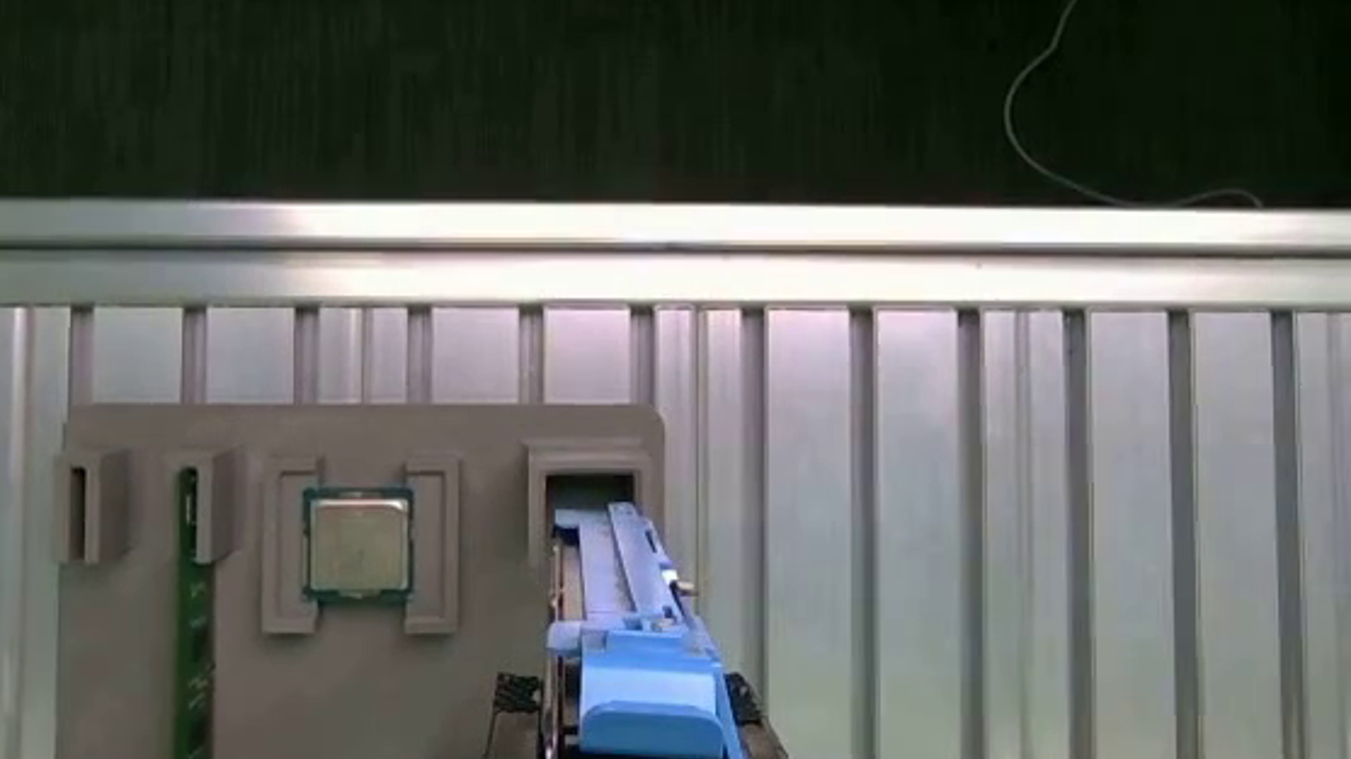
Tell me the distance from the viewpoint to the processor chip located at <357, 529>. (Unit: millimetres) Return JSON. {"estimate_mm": 315}
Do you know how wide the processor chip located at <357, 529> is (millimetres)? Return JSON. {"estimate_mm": 34}
